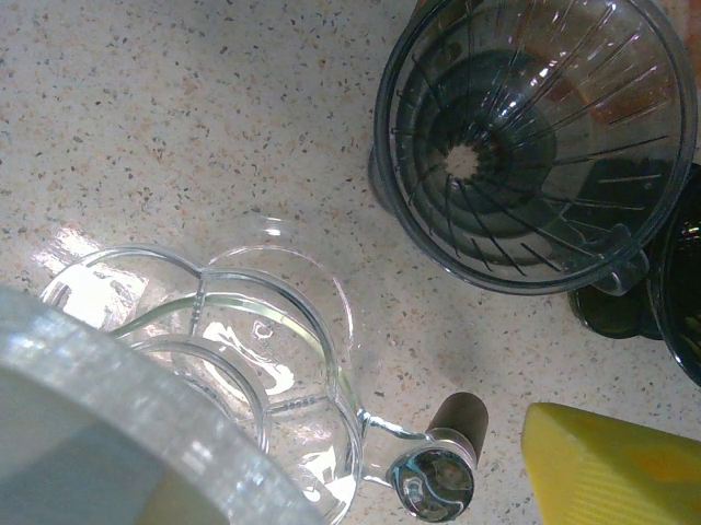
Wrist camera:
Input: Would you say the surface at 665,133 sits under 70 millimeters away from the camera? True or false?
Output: false
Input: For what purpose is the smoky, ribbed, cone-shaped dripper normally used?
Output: It is normally used to hold a filter and ground coffee while hot water is poured through to brew coffee.
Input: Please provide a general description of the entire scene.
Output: Several transparent items rest on a pale speckled surface, including a smoky ribbed cone at the upper right and a clear, scalloped piece with a handle at the lower left. A darker transparent item is partly visible at the right edge, and a yellow ridged object lies at the lower right. A blurred, translucent object with a thick rim occupies the lower left foreground.
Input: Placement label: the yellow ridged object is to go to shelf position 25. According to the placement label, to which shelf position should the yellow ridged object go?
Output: The yellow ridged object should go to shelf position 25.
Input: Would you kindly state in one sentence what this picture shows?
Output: The picture shows a close view of transparent ware, including a smoky ribbed cone and a clear handled piece, together with a yellow ridged object on a speckled surface.
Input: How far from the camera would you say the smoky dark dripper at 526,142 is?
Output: 190 millimeters
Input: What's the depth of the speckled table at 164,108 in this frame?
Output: 205 millimeters
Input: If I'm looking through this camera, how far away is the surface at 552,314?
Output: 230 millimeters
